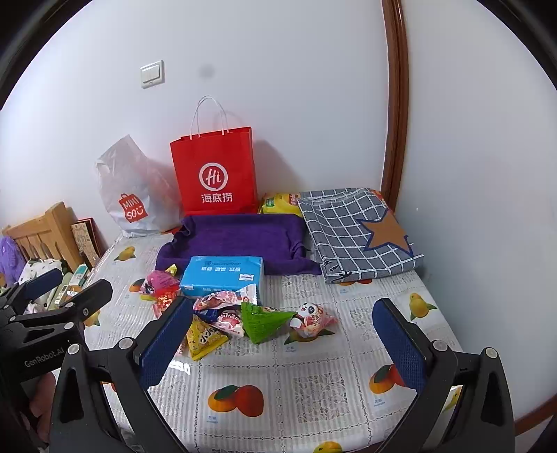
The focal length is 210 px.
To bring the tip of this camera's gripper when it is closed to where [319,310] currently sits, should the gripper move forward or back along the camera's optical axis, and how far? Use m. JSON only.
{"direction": "forward", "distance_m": 0.186}

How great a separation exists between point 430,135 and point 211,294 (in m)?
0.672

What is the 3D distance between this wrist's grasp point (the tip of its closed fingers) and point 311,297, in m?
0.294

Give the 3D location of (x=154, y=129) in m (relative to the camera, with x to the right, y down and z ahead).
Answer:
(-0.420, -0.351, 0.545)

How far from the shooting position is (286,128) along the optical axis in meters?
0.597

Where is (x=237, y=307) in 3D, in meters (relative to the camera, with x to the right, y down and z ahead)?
(-0.083, 0.129, 0.373)

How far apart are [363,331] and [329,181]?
513 mm

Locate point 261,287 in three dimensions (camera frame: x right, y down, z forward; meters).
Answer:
(-0.039, 0.096, 0.400)

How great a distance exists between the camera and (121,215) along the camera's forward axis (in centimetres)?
53.7

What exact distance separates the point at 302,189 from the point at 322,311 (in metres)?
0.479

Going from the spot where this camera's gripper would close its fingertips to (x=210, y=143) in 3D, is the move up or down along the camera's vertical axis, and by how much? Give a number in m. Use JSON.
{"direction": "up", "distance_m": 0.277}

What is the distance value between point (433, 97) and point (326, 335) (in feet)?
2.120

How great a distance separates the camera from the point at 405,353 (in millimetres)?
69

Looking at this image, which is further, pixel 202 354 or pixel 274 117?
pixel 274 117

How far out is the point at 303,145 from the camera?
0.628 metres

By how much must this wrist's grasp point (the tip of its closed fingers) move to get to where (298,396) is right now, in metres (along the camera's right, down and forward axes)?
(0.021, 0.193, 0.117)

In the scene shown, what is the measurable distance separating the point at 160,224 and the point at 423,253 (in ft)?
2.669

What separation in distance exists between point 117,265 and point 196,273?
0.320 meters

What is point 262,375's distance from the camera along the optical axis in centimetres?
27.6

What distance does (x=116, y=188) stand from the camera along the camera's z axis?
47.1 centimetres

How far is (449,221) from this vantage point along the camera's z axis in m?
0.432

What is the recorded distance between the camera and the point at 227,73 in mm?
484

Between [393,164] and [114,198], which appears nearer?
[114,198]

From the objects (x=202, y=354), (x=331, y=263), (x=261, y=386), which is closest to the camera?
(x=261, y=386)

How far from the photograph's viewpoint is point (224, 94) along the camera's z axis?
1.706 feet

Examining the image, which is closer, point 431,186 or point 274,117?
point 431,186

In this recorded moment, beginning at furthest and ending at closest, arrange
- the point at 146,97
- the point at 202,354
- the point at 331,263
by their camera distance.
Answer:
the point at 146,97, the point at 331,263, the point at 202,354
